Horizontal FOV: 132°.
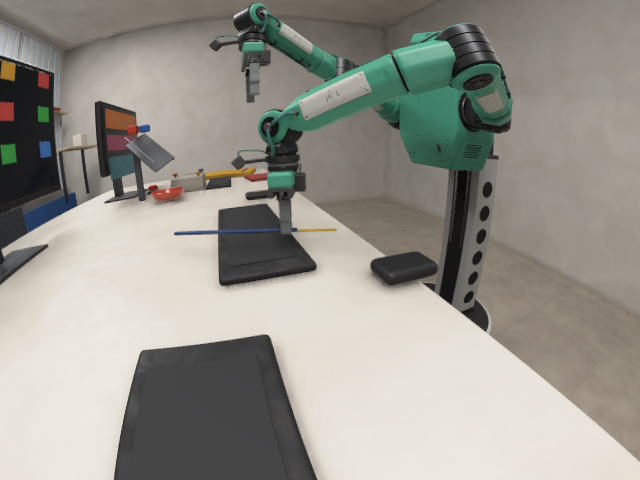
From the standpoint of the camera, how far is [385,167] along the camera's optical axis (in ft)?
15.184

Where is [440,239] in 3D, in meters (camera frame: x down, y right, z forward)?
(-0.005, 1.287, 2.787)

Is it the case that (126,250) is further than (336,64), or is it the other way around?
(336,64)

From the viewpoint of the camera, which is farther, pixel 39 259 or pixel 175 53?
pixel 175 53

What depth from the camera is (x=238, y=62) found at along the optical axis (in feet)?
10.971

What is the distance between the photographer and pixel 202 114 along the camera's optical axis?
3.454 metres

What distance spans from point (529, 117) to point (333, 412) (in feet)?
9.594

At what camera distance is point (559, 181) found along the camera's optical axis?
178.7 centimetres

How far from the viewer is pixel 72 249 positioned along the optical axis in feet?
2.224

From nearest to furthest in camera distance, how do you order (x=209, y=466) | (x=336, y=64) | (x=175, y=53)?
1. (x=209, y=466)
2. (x=336, y=64)
3. (x=175, y=53)

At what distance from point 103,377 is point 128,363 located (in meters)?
0.043

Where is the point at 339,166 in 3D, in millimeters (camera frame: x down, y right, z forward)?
(-1182, 314, 4369)

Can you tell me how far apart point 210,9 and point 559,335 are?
4.989 meters

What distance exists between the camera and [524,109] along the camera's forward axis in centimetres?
196.4

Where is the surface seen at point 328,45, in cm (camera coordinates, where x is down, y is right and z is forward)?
(-304.5, 13.3, 362.6)

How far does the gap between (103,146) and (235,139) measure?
8.852 feet

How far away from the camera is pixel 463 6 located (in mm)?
2157

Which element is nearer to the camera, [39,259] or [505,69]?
[39,259]

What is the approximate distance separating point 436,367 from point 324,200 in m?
4.270

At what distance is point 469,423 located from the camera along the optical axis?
0.676 ft

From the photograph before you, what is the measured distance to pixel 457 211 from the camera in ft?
3.439

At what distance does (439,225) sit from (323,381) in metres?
3.322

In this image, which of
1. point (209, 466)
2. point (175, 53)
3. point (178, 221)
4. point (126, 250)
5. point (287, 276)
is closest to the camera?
point (209, 466)
